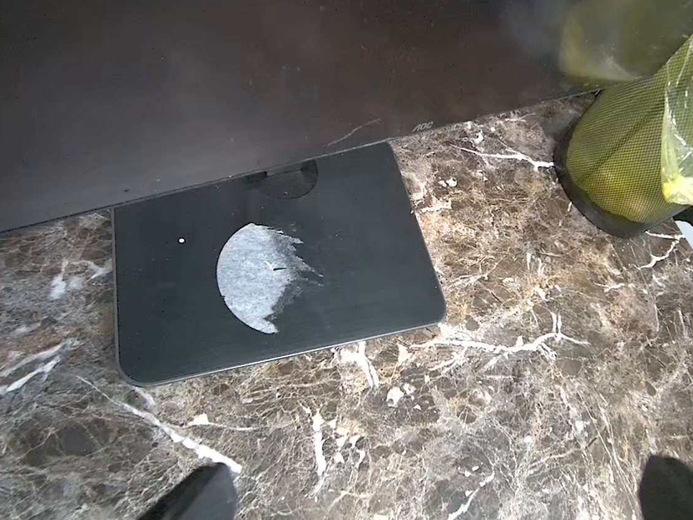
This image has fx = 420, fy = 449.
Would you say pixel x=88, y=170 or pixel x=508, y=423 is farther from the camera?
pixel x=508, y=423
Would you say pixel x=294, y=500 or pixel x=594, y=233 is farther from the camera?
pixel x=594, y=233
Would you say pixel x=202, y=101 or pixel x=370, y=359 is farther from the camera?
pixel x=370, y=359
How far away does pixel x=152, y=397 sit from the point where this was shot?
roughly 30.5 centimetres
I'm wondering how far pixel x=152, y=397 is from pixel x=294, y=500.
roughly 11.3 centimetres
